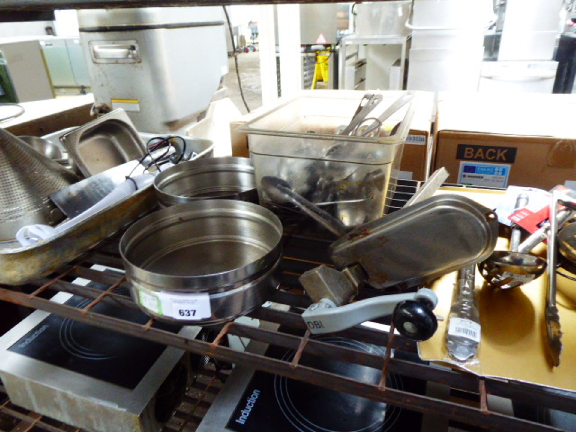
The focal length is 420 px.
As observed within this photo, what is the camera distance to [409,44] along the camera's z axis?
7.57 feet

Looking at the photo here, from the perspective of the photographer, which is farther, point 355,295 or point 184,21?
point 184,21

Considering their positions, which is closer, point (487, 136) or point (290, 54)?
point (487, 136)

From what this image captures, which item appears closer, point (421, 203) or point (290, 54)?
point (421, 203)

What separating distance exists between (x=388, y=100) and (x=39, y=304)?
30.2 inches

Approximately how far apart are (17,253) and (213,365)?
54 centimetres

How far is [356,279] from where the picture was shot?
0.50 metres

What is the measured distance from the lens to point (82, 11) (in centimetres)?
132

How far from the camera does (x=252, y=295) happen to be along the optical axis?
471mm

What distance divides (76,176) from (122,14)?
0.76 metres

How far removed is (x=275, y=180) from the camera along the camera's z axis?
0.62m

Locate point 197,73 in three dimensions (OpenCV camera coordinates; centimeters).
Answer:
(-32, -50, 148)

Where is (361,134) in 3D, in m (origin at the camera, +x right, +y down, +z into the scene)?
(0.12, -0.14, 0.70)

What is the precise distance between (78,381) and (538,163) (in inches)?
38.5

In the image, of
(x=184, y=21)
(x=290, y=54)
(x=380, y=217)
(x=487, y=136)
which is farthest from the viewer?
(x=290, y=54)

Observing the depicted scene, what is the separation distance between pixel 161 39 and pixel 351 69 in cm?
152

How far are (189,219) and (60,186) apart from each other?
256 mm

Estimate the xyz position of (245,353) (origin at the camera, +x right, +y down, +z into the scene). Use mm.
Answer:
(-47, 152, 460)

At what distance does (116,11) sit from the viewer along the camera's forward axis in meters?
1.25

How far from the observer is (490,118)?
997 millimetres

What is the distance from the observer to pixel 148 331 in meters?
0.49

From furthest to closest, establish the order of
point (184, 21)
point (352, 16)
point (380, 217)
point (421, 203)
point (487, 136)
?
point (352, 16) > point (184, 21) > point (487, 136) > point (380, 217) > point (421, 203)

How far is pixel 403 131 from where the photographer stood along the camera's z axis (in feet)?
1.88
